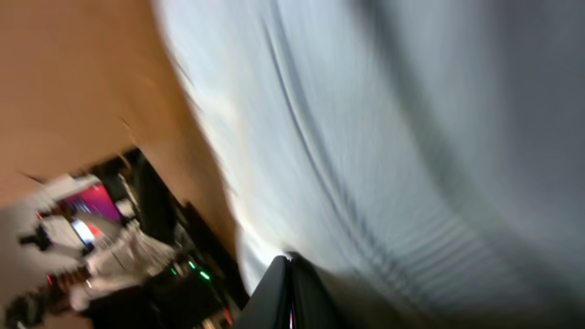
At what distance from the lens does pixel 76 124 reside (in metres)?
0.681

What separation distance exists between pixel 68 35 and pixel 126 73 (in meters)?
0.249

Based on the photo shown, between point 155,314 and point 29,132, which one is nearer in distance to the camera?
point 155,314

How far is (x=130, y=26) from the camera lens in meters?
0.320

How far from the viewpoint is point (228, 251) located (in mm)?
360

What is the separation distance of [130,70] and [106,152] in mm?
449

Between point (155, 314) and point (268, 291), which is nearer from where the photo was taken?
point (268, 291)

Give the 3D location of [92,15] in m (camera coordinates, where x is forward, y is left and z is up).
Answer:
(0.489, 0.328, 0.245)

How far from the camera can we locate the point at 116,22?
369 millimetres

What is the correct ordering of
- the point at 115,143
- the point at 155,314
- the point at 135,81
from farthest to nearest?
the point at 115,143 > the point at 135,81 > the point at 155,314

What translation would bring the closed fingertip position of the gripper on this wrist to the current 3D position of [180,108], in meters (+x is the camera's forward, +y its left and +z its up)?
(0.193, 0.106, 0.088)

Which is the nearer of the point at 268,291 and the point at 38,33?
the point at 268,291

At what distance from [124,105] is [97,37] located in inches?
5.22

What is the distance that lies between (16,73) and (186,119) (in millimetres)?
511

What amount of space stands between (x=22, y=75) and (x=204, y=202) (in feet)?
1.652

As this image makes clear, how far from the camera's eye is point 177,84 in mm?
267

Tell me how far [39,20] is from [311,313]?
72.1cm

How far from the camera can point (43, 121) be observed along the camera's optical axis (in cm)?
63.1

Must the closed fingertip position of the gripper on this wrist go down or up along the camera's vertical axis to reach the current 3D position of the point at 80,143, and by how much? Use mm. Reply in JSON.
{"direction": "up", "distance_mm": 84}

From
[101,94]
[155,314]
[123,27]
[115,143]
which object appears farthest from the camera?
[115,143]

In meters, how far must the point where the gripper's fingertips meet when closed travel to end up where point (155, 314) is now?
0.294

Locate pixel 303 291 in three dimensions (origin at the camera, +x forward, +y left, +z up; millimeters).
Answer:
(68, -3, -30)

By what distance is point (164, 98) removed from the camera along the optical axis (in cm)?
32.0

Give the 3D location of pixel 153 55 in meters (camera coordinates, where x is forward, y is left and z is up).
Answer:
(0.291, 0.135, 0.107)

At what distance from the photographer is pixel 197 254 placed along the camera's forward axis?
369mm

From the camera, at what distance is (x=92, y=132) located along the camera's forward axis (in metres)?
0.718

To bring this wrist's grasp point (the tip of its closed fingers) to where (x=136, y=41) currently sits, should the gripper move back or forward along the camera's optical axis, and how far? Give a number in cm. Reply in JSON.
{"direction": "forward", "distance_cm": 22.8}
